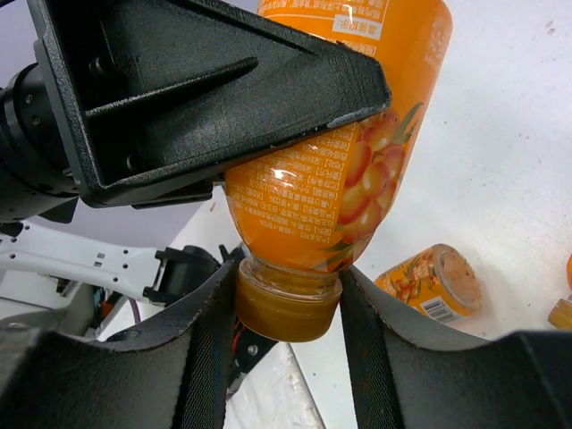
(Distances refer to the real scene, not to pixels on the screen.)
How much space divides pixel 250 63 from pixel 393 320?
0.240ft

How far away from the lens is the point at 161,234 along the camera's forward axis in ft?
2.47

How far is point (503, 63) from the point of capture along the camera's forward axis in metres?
0.39

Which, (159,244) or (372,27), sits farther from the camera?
(159,244)

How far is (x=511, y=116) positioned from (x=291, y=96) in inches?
14.09

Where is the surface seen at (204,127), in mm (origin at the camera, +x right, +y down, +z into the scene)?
(-24, -25, 93)

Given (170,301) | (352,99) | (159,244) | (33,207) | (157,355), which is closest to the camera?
(157,355)

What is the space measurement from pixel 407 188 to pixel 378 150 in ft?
1.10

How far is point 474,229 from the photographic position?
0.34 metres

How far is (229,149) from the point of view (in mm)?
91

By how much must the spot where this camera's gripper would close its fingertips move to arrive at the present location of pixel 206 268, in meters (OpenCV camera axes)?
(-0.108, 0.044, 0.298)

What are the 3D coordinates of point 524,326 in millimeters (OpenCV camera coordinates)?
(185, 85, 279)

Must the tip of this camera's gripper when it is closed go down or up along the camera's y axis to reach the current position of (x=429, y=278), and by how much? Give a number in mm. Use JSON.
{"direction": "down", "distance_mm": 27}

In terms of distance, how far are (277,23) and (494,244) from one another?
1.010 feet

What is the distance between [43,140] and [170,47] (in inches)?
3.16

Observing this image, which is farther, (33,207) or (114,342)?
(33,207)

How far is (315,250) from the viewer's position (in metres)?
0.11

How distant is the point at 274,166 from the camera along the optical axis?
0.324ft

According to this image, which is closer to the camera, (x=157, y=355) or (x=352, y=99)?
(x=157, y=355)

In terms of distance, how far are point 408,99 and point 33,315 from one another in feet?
8.91

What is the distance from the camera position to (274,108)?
0.09m

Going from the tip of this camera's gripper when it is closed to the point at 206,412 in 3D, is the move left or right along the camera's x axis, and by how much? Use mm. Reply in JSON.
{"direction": "left", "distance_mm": 21}

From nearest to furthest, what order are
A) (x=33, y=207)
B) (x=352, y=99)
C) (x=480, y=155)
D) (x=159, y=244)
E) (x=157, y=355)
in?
1. (x=157, y=355)
2. (x=352, y=99)
3. (x=33, y=207)
4. (x=480, y=155)
5. (x=159, y=244)

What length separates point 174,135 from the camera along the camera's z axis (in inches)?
3.76

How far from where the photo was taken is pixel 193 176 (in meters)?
0.10

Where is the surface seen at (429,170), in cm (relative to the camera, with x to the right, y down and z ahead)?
(15.6, -5.7, 40.1)

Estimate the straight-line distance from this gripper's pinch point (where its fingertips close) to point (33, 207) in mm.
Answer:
134
